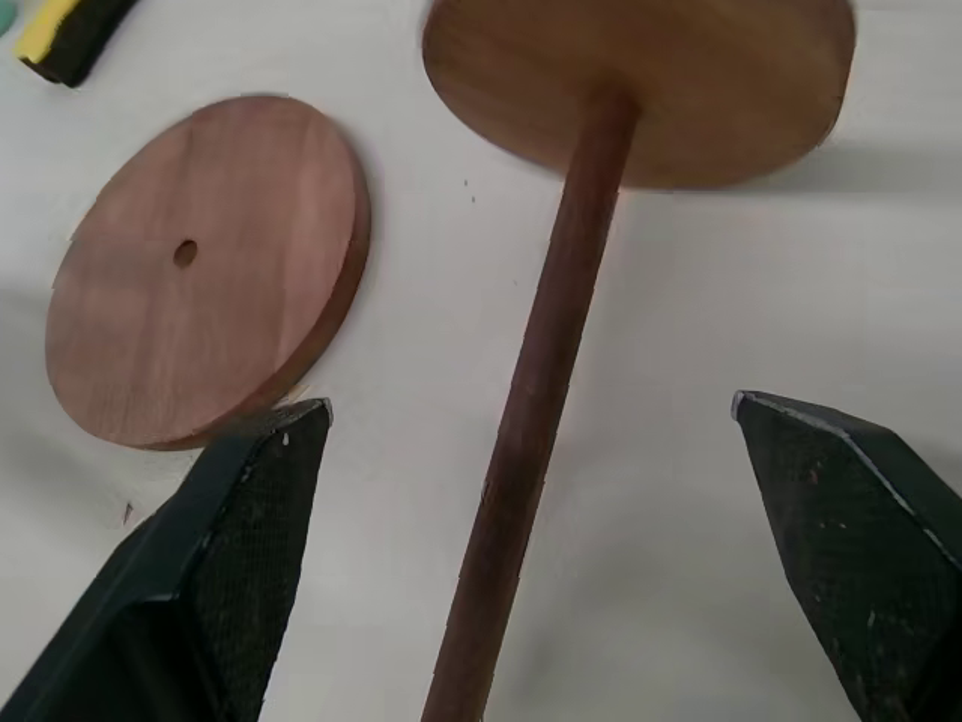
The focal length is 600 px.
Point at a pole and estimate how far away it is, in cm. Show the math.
Position in the image: (546, 384)
Opposite edges: (507, 402), (559, 416)
Size in pixels = sqrt((559 - 507)**2 + (416 - 402)**2) = 54 px
True size ~ 1.1 cm
Distance = focal length * true size / size in pixels = 600 * 1.1 / 54 = 12.2 cm
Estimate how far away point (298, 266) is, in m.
0.199
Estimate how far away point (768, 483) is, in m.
0.092
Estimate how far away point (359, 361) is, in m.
0.191
